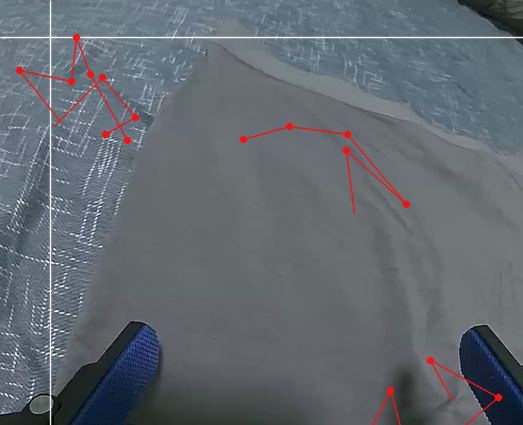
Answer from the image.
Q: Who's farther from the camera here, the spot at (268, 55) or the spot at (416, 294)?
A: spot at (268, 55)
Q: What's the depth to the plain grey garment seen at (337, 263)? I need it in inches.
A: 6.6
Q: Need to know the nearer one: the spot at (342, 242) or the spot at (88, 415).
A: spot at (88, 415)
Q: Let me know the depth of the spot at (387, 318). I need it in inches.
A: 6.2
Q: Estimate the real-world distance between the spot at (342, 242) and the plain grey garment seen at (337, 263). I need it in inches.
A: 0.5
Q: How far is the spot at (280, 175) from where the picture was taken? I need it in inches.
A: 7.3
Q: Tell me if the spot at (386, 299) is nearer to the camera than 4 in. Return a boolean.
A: False
